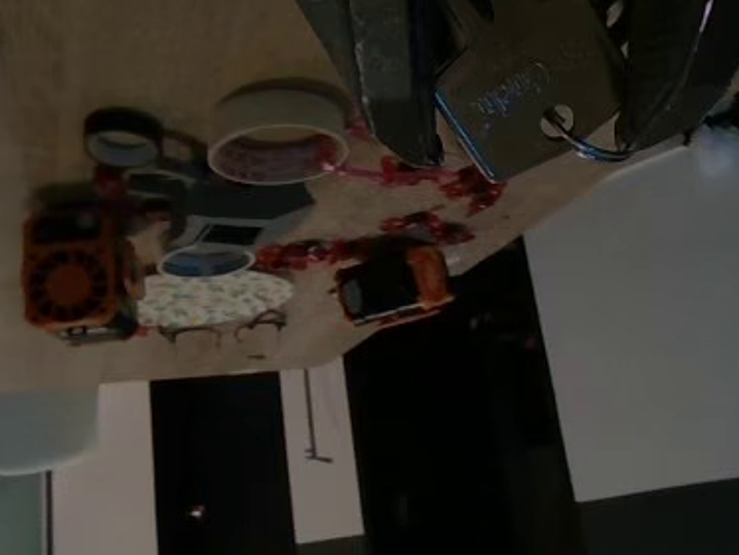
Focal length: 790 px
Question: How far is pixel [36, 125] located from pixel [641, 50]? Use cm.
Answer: Measured point to point, pixel [36, 125] and pixel [641, 50] are 42.3 cm apart.

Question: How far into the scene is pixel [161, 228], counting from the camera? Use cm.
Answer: The distance from the camera to pixel [161, 228] is 59.0 cm.

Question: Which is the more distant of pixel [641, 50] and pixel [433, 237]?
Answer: In this photo, of pixel [641, 50] and pixel [433, 237], the more distant one is pixel [433, 237].

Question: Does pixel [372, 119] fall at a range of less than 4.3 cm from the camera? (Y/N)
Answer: N.

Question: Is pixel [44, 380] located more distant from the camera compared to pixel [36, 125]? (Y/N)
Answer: Y.

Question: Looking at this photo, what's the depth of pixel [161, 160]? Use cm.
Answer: Along the camera's viewing axis, pixel [161, 160] is 47.7 cm out.

